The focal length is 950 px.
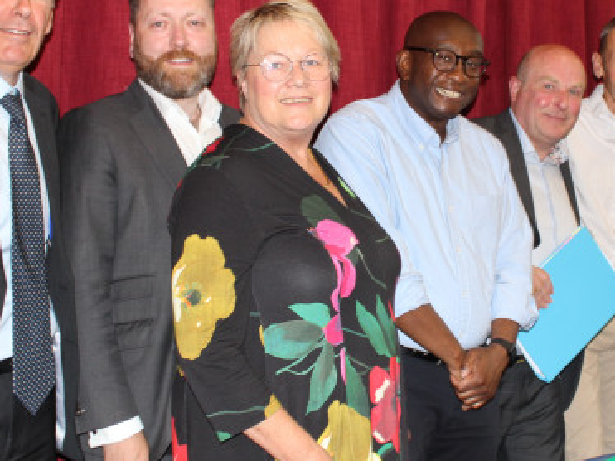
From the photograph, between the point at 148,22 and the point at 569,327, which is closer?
the point at 148,22

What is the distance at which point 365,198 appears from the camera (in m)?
2.55

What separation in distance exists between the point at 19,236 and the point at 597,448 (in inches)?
86.5

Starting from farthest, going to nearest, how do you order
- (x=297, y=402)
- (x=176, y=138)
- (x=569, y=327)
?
(x=569, y=327)
(x=176, y=138)
(x=297, y=402)

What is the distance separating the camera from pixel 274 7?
7.06 ft

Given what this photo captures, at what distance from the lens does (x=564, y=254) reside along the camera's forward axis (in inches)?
117

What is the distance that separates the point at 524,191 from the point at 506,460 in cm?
85

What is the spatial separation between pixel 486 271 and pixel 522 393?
471 mm

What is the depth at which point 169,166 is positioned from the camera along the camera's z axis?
2319 millimetres

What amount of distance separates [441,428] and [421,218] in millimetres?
594

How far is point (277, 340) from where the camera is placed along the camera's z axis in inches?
75.3

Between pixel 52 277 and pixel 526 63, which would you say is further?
pixel 526 63

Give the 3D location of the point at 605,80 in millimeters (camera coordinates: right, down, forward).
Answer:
(1128, -567, 3491)

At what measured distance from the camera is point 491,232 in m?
2.72

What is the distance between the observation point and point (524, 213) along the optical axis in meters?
2.82

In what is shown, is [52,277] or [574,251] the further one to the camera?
[574,251]

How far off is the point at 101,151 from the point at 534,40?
87.5 inches

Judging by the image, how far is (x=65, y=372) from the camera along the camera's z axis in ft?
7.32

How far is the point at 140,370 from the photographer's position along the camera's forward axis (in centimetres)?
227

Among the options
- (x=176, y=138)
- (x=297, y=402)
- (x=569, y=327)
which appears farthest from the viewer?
(x=569, y=327)

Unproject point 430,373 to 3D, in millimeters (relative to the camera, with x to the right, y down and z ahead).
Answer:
(338, 393, 2603)

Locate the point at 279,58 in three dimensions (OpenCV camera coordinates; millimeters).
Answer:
(-62, -381, 2100)

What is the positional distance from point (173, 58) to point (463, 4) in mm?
1670
